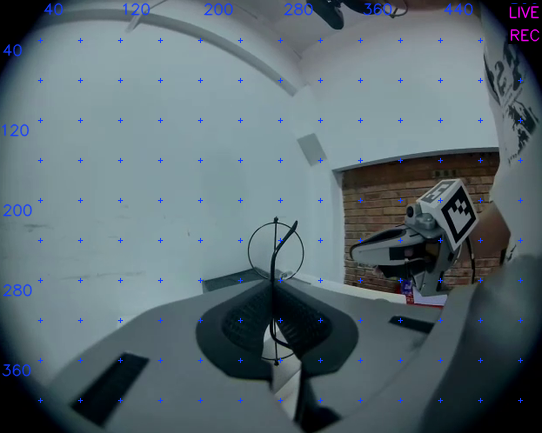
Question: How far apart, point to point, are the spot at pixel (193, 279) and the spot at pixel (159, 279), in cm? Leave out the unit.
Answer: 12.5

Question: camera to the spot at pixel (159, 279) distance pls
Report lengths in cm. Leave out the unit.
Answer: 35.5

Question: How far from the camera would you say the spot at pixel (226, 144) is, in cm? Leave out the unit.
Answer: 54.0

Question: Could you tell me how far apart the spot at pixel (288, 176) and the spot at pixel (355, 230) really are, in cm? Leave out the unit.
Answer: 72.6

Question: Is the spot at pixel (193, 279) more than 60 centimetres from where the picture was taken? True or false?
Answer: false

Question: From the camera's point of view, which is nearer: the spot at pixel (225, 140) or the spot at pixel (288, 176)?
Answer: spot at pixel (225, 140)

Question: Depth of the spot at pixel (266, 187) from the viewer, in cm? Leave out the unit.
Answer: 69.7

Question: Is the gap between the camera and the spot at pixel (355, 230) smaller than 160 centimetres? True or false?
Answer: true

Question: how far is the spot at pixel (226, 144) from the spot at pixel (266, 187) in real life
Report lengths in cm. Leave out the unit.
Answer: 29.2

